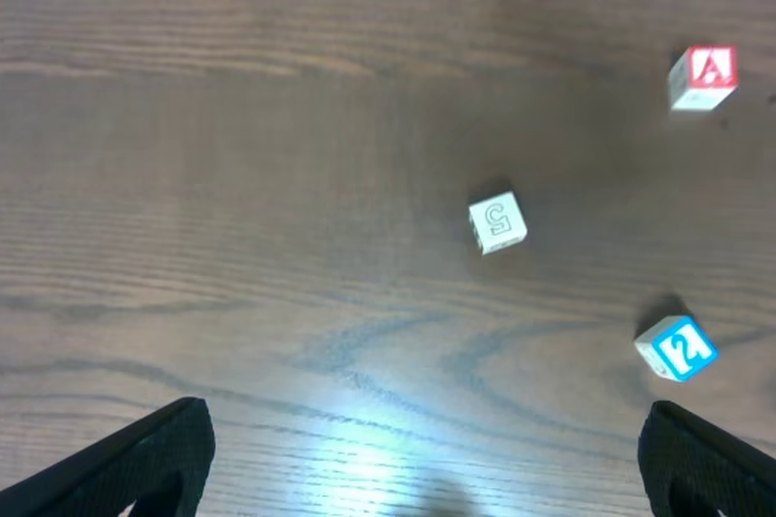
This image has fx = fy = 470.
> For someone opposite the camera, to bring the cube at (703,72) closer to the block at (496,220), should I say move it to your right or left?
right
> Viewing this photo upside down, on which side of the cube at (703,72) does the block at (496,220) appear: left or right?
right
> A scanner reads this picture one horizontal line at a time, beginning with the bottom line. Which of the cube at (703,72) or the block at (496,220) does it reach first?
the block
